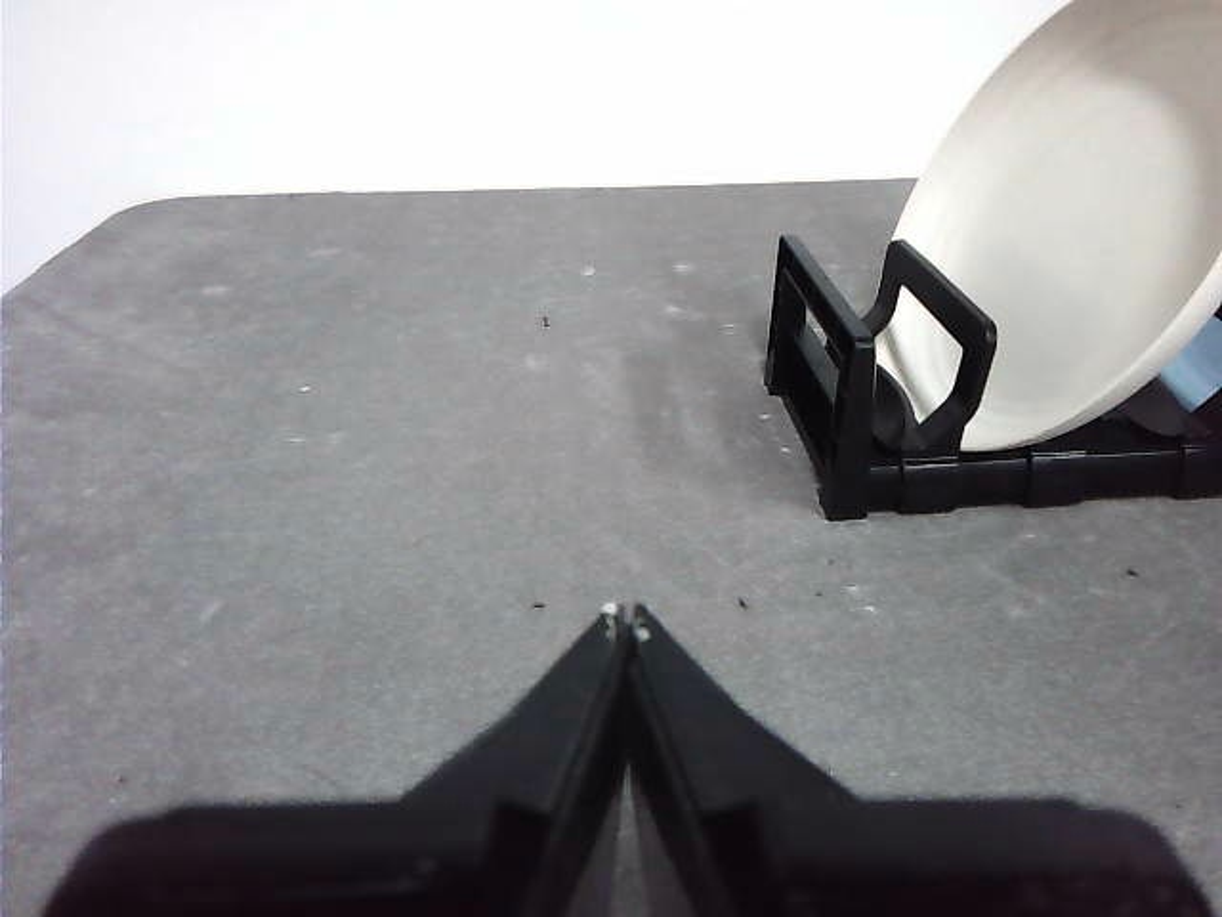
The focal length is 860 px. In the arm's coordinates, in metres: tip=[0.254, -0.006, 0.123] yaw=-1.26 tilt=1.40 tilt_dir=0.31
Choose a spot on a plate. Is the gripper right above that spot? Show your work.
Plate: at (1066, 201)
Spot straight below the gripper: below the picture
Gap right in the picture ≈ 0.186 m
Gap up in the picture ≈ 0.274 m
Picture right, in the arm's axes = (cos(yaw), sin(yaw)) = (cos(-1.26), sin(-1.26)) = (0.306, -0.952)
Picture up, in the arm's axes = (-sin(yaw), cos(yaw)) = (0.952, 0.306)
Move = gap right × picture right + gap up × picture up = 0.186 × (0.306, -0.952) + 0.274 × (0.952, 0.306) = (0.318, -0.093) m
New position = tip + move = (0.254, -0.006) + (0.318, -0.093) = (0.572, -0.099) m
Length of the move = √(0.318² + (-0.093)²) = 0.331 m
Lined up (within 0.02 m)? 0.331 ≥ 0.02, so no
